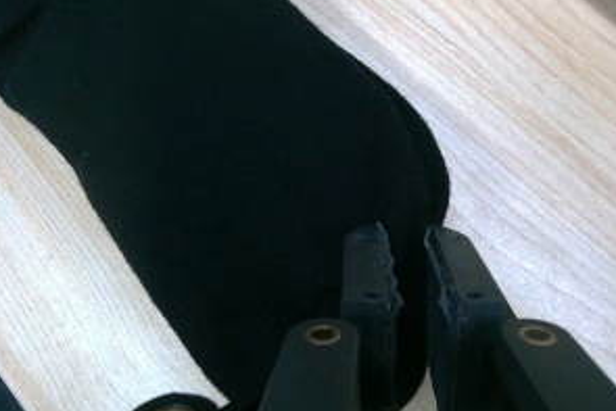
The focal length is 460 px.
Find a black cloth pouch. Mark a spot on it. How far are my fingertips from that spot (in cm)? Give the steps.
Where the fingertips would meet: at (400, 259), depth ≈ 11.2 cm
Black cloth pouch: at (243, 147), depth ≈ 12.2 cm
Ahead = object depth - fingertip depth = 12.2 - 11.2 = 1.0 cm
Right of the fingertips ≈ -4.1 cm
Down from the fingertips ≈ -3.0 cm
Total distance = √(ahead² + right² + down²) = √(1.0² + (-4.1)² + (-3.0)²) = 5.2 cm
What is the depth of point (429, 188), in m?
0.12
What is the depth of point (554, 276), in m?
0.13
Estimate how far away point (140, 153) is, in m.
0.13
